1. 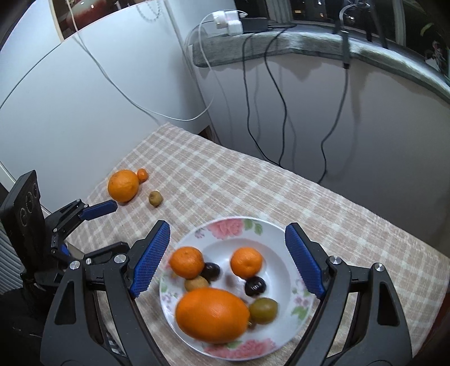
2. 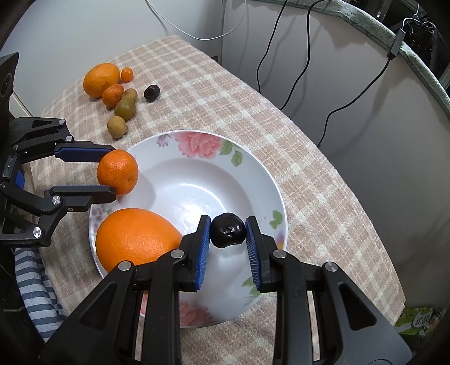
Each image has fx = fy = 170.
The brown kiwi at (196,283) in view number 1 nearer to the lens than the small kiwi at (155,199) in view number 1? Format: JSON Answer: {"estimate": true}
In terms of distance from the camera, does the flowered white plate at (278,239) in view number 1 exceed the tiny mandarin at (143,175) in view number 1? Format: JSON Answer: {"estimate": false}
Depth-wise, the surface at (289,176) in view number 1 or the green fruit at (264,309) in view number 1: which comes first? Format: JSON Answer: {"estimate": "green fruit at (264,309) in view number 1"}
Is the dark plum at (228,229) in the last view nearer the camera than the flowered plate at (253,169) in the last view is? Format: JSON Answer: {"estimate": true}
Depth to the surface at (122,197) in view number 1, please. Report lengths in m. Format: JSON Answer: {"estimate_m": 0.30}
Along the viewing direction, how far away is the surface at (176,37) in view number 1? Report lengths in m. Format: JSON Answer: {"estimate_m": 0.39}
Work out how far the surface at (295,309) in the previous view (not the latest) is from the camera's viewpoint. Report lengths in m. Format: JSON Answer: {"estimate_m": 0.13}
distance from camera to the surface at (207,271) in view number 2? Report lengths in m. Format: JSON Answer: {"estimate_m": 0.14}
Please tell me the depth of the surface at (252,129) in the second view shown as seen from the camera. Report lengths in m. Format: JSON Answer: {"estimate_m": 0.21}
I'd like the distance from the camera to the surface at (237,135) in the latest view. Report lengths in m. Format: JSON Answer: {"estimate_m": 0.21}
